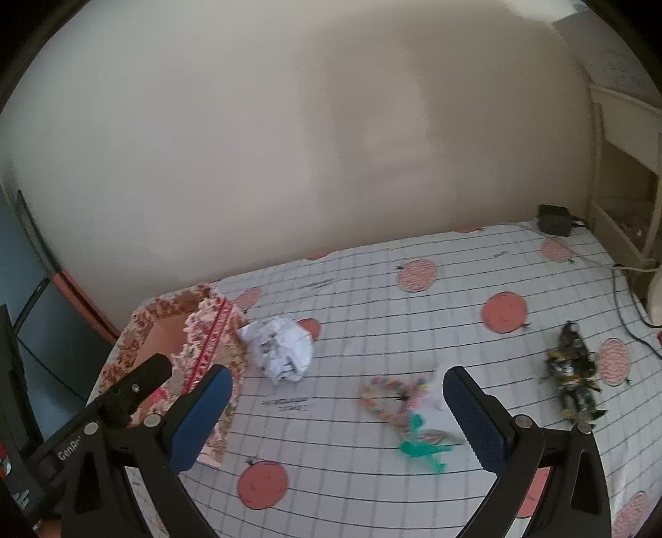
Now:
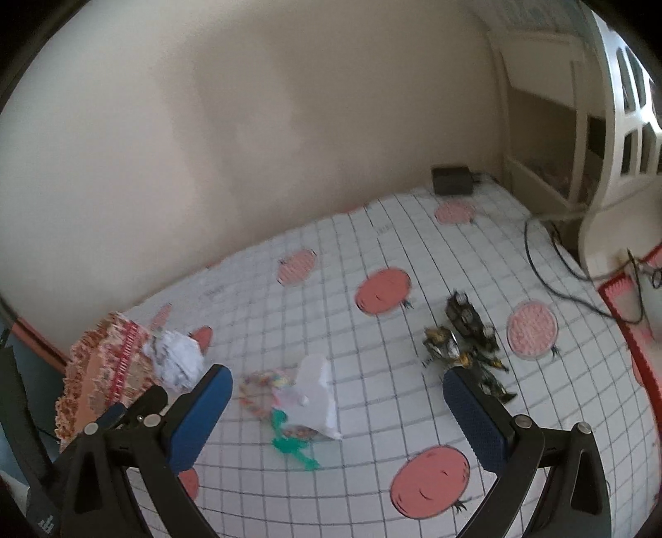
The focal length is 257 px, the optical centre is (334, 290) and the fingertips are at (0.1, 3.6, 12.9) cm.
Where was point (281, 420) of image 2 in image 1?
[417, 424]
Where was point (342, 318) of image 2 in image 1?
[469, 332]
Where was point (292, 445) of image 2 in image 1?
[425, 449]
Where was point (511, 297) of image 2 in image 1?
[601, 333]
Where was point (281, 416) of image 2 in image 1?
[417, 420]
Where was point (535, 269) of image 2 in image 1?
[618, 312]
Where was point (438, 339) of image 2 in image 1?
[559, 359]
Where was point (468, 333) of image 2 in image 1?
[576, 357]
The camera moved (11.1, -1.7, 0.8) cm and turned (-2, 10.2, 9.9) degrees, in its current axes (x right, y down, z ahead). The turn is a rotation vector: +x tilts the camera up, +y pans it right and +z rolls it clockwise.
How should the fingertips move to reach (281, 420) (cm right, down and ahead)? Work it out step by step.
Same point in image 1: (417, 424)
Lens distortion: too large to triangulate
Depth by eye ≈ 21.8 cm
Right of the camera ≈ -5.0 cm
Down from the camera ≈ 12.3 cm
From the fingertips = (right, down, depth) - fingertips = (-5.0, 12.3, 21.8) - (0.1, 3.6, 12.9) = (-5.1, 8.7, 8.9) cm
Between the fingers? no
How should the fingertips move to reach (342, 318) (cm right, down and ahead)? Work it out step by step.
Same point in image 1: (469, 332)
Lens distortion: too large to triangulate
Depth by eye ≈ 30.2 cm
Right of the camera = (x - centre x) * depth / focal length = (342 - 334) * 30.2 / 257 = 0.9 cm
Down from the camera = (y - centre y) * depth / focal length = (318 - 290) * 30.2 / 257 = 3.3 cm
From the fingertips = (right, down, depth) - fingertips = (0.9, 3.3, 30.2) - (0.1, 3.6, 12.9) = (0.8, -0.3, 17.3) cm
Between the fingers? no
